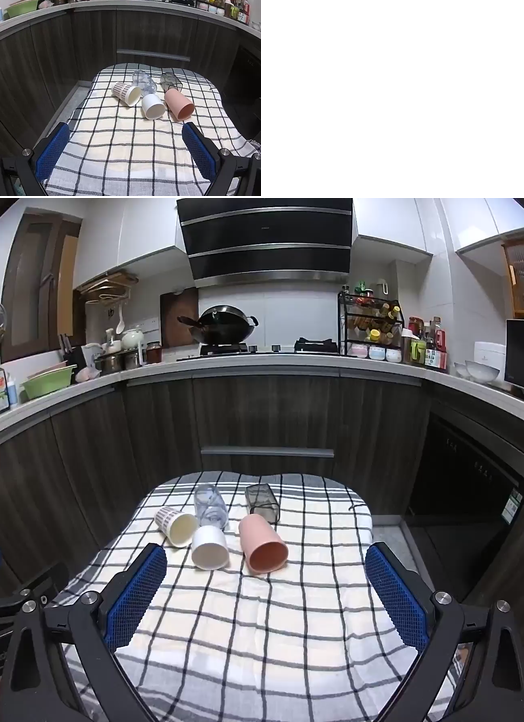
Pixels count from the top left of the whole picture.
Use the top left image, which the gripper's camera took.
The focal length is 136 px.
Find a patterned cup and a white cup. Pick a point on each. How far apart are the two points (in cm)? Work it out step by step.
Patterned cup: at (125, 93), depth ≈ 45.0 cm
White cup: at (152, 106), depth ≈ 39.7 cm
Difference in the image plane ≈ 8.8 cm
Depth difference = 45.0 - 39.7 = 5.3 cm
Distance = √(difference in the image plane² + depth difference²) = √(8.8² + 5.3²) = 10.3 cm
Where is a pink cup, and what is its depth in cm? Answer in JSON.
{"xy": [178, 104], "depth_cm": 40.5}
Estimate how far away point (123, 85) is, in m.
0.479
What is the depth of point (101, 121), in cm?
41.6
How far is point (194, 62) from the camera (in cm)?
99.4
